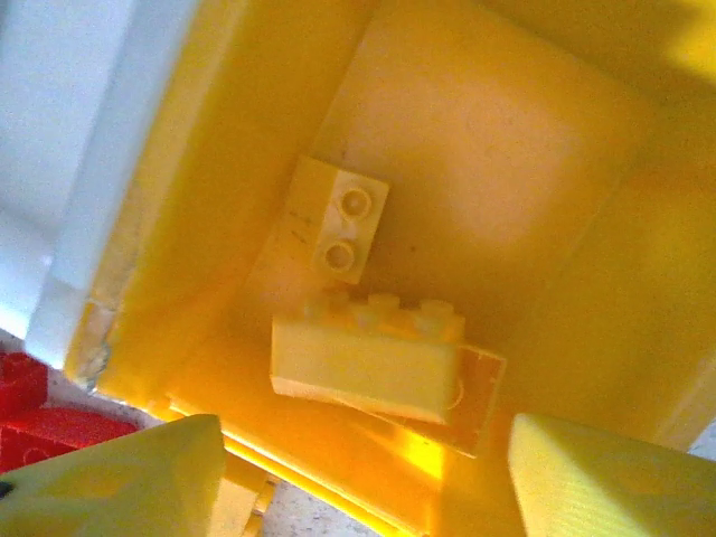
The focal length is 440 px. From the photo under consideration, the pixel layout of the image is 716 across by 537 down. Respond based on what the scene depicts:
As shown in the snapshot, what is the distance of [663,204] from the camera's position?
0.384 ft

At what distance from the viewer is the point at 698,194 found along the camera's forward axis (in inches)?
4.22

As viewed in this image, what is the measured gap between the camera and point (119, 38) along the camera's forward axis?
0.494 ft

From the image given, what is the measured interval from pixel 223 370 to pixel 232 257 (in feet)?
0.129

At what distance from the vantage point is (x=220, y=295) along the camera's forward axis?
14.5cm

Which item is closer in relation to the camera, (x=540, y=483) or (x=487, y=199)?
(x=540, y=483)

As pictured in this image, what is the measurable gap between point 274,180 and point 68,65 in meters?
0.093

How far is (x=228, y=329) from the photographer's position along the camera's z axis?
0.531 ft

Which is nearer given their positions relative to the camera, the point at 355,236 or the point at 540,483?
the point at 540,483

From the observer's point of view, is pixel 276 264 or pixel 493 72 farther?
pixel 276 264

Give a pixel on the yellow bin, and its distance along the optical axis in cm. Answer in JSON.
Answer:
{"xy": [179, 224], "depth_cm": 9.8}

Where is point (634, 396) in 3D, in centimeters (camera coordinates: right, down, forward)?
(6.0, 2.7, 9.5)

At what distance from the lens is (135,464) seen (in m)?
0.069

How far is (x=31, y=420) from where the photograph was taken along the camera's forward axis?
0.582ft

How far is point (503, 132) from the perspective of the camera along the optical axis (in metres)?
0.144

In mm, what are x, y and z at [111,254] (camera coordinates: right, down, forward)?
(-51, -4, 90)

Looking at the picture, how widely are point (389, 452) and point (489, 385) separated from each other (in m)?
0.043
